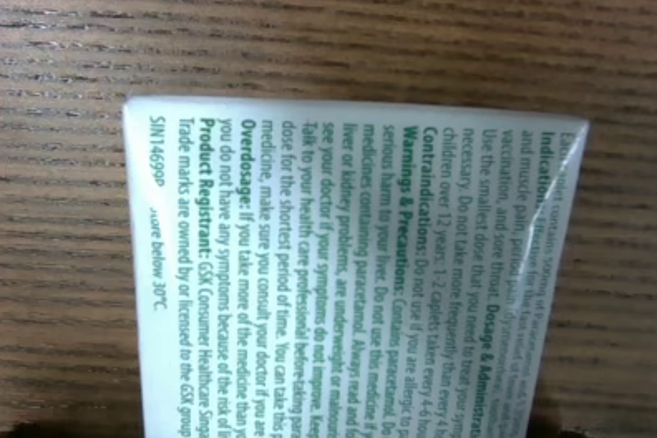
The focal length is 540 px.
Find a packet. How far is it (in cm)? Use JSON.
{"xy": [349, 224], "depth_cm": 8.6}
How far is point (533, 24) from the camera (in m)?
0.082
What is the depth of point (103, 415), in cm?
10.0
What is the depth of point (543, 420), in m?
0.099
